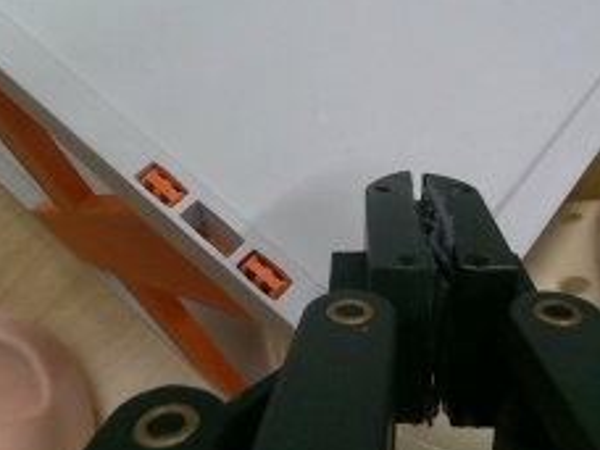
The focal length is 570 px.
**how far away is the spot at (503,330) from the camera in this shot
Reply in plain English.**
The distance between the lens and the spot at (503,330) is 77 mm.

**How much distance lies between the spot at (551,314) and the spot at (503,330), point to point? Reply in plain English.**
The spot at (551,314) and the spot at (503,330) sit about 8 mm from each other.

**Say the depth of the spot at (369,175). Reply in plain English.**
The photo places the spot at (369,175) at a depth of 122 mm.

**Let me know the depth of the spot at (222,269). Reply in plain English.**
The camera's distance to the spot at (222,269) comes out to 108 mm.

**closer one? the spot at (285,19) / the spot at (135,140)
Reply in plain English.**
Looking at the spot at (285,19) and the spot at (135,140), the camera sits closer to the spot at (135,140).

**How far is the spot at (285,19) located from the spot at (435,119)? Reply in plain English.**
Going straight from the spot at (285,19) to the spot at (435,119) covers 43 mm.

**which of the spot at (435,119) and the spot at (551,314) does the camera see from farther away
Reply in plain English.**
In terms of distance to the camera, between the spot at (435,119) and the spot at (551,314) the larger belongs to the spot at (435,119).

